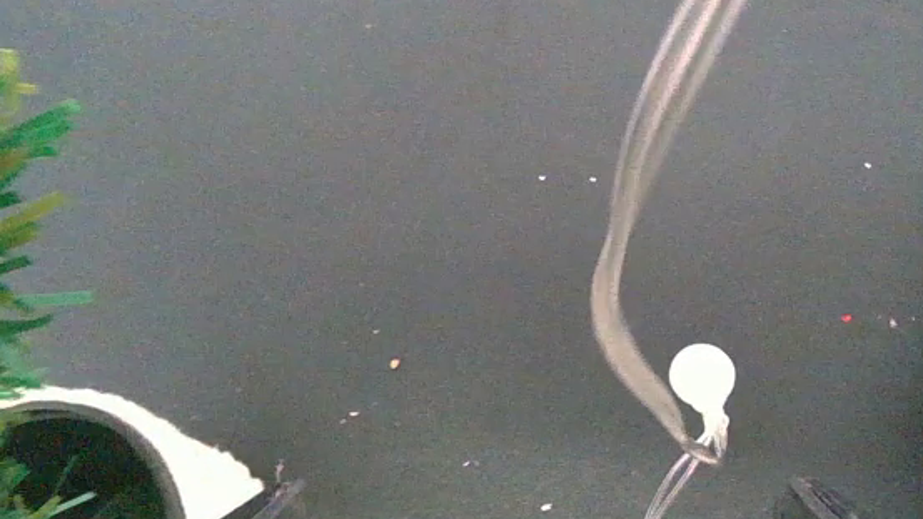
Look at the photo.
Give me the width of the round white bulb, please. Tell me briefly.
2.3 cm, roughly.
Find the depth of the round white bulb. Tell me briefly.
Maybe 23.5 cm.
